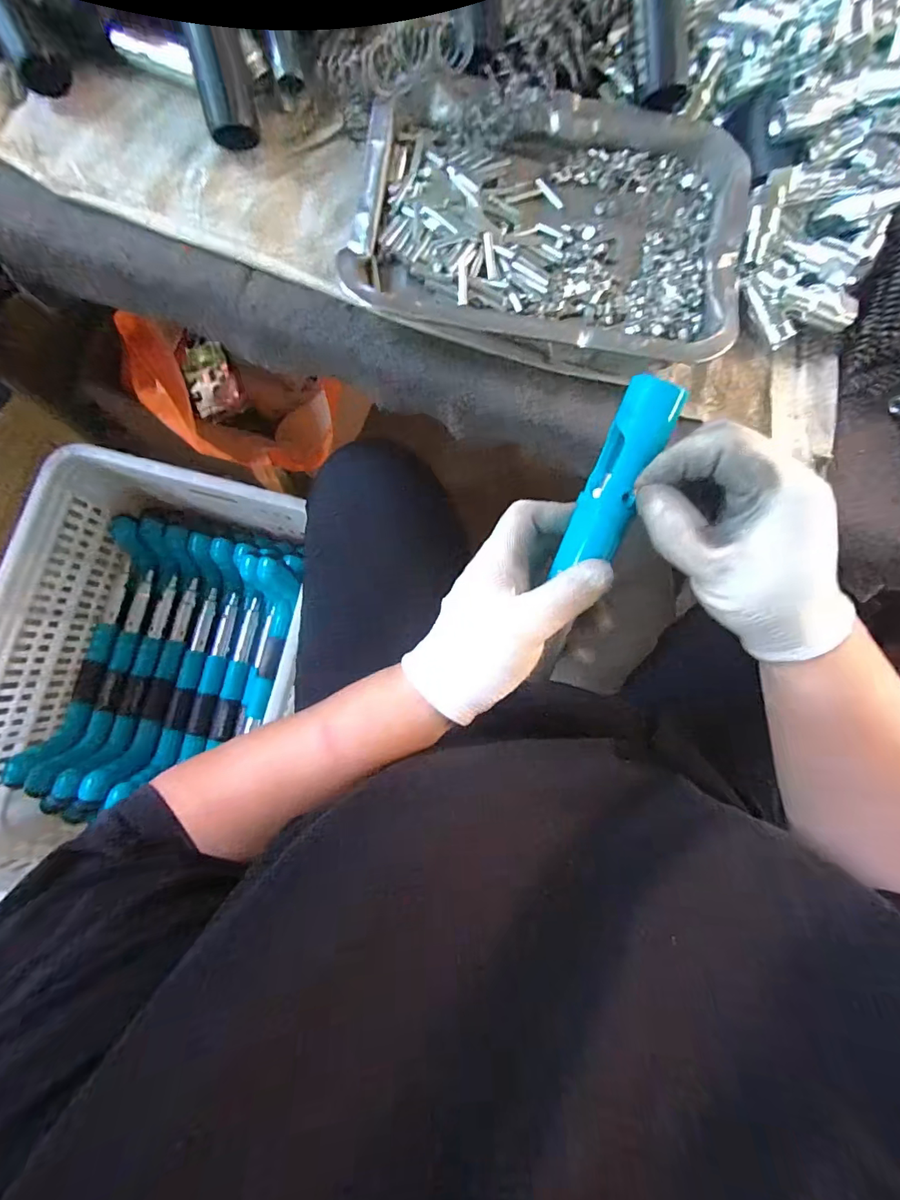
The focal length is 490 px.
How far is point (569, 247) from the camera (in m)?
0.299
